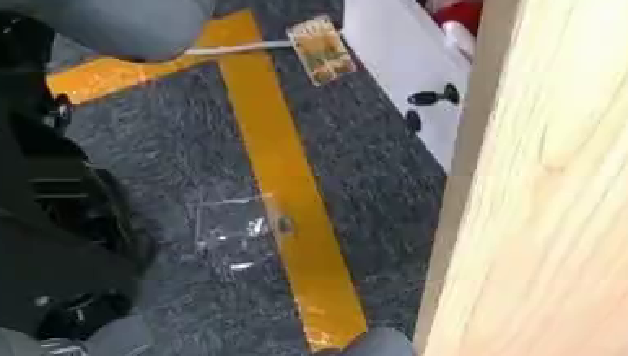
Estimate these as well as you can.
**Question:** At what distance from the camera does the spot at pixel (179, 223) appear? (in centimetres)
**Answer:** about 78 centimetres

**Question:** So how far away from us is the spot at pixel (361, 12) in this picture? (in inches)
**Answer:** about 33 inches

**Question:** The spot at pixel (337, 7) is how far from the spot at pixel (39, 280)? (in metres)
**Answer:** about 0.73 metres

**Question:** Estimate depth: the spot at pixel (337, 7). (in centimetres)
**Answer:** about 95 centimetres

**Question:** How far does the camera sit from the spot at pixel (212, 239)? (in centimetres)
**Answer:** about 77 centimetres

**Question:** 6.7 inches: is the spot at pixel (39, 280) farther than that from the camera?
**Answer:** yes

